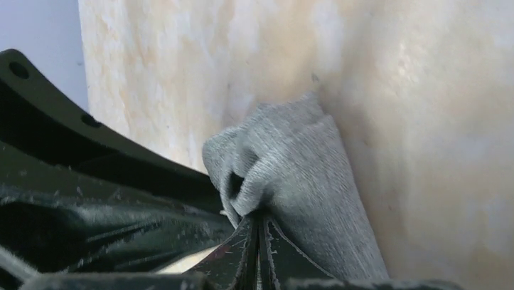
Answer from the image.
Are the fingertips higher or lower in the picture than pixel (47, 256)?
higher

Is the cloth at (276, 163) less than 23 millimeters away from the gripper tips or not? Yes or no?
no

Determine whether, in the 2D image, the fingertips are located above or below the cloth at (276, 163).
below

